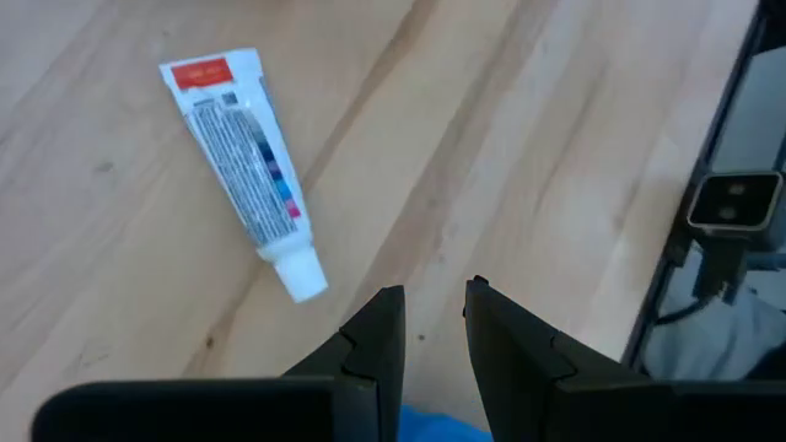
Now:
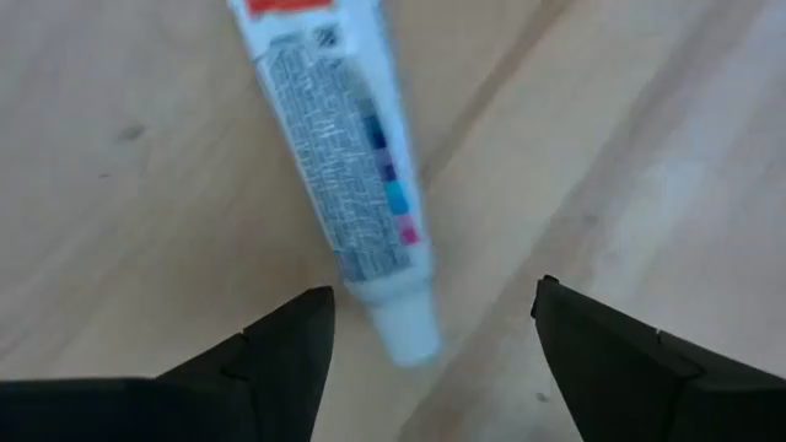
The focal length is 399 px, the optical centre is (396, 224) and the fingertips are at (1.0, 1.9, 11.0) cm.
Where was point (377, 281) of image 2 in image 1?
[276, 242]
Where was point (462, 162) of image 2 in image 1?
[333, 173]
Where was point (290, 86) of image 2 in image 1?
[209, 129]
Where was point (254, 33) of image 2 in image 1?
[183, 100]
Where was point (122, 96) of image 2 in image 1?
[96, 144]
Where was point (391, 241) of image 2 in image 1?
[282, 216]
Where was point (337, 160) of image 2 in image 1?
[243, 169]
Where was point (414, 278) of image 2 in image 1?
[300, 239]
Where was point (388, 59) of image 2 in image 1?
[272, 108]
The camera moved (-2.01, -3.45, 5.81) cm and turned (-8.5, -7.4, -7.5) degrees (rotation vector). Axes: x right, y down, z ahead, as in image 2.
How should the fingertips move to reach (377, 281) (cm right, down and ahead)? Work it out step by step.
Match in image 1: (276, 242)
Lens distortion: small
Corrected for the turn = (276, 242) rotated by (8.5, 7.4, 7.5) degrees = (332, 171)
Parallax in y = 171 - 281 = -110 px
Pixels from centre = 171 - 224 = -53 px
Depth = (focal length * move down - pixels from centre * move ahead) / parallax = (399 * (-3.45) - (-53) * 5.81) / (-110) = (-1376.55 - (-307.93)) / (-110) = -1068.62 / (-110) = 9.7 cm
Right of the camera = (x - centre x) * depth / focal length = (377 - 396) * 9.7 / 399 = -0.5 cm
Down from the camera = (y - centre y) * depth / focal length = (281 - 224) * 9.7 / 399 = 1.4 cm
From the fingertips = (right, down, depth) - fingertips = (-0.5, 1.4, 9.7) - (1.0, 1.9, 11.0) = (-1.5, -0.5, -1.3) cm
Would closing now pinch that exact spot? yes
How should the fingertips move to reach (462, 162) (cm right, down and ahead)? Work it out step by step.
Match in image 1: (333, 173)
Lens distortion: small
Corrected for the turn = (333, 173) rotated by (8.5, 7.4, 7.5) degrees = (395, 108)
Parallax in x = 395 - 462 = -67 px
Pixels from centre = 395 - 396 = -1 px
Depth = (focal length * move right - pixels from centre * move ahead) / parallax = (399 * (-2.01) - (-1) * 5.81) / (-67) = (-801.99 - (-5.81)) / (-67) = -796.18 / (-67) = 11.9 cm
Right of the camera = (x - centre x) * depth / focal length = (462 - 396) * 11.9 / 399 = 2.0 cm
Down from the camera = (y - centre y) * depth / focal length = (162 - 224) * 11.9 / 399 = -1.8 cm
From the fingertips = (right, down, depth) - fingertips = (2.0, -1.8, 11.9) - (1.0, 1.9, 11.0) = (1.0, -3.7, 0.9) cm
Would closing now pinch that exact spot? no
